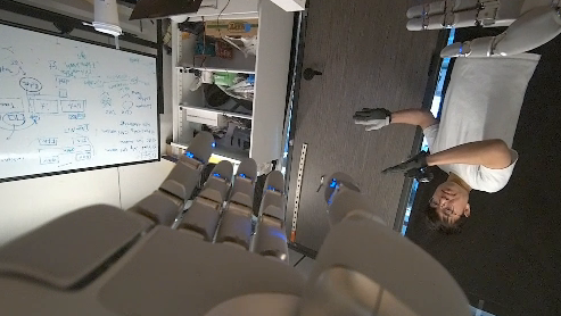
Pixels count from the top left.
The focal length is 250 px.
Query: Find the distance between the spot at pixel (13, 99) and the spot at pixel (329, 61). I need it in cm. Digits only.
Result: 196.9
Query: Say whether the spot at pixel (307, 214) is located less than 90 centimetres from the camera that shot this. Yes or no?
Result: No
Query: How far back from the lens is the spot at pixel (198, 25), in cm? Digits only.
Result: 218.2
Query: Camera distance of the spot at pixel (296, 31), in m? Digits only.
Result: 2.066
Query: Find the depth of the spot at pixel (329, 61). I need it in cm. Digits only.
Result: 200.3
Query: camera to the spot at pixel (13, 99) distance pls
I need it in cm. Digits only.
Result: 142.5
